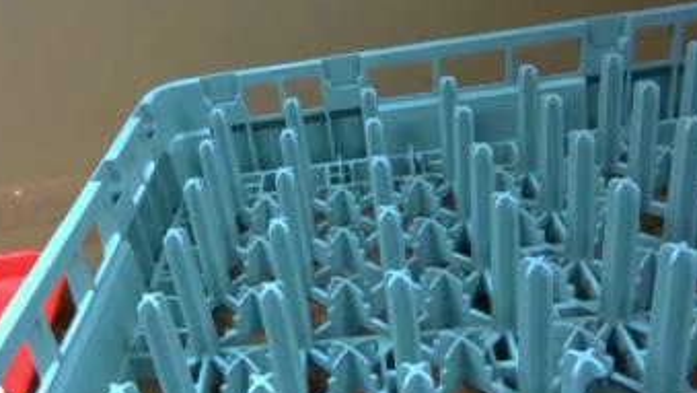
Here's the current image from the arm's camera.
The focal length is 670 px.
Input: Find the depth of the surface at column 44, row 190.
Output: approx. 60.0 cm
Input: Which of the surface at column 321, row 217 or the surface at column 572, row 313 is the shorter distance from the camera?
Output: the surface at column 572, row 313
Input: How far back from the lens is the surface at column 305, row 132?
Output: approx. 49.8 cm
